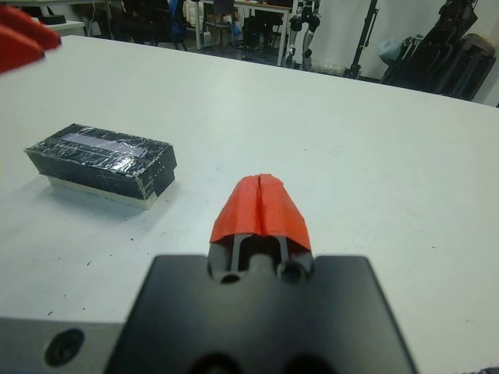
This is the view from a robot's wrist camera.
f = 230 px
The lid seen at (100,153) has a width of 57 millimeters.
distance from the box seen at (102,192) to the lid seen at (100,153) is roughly 34 millimeters
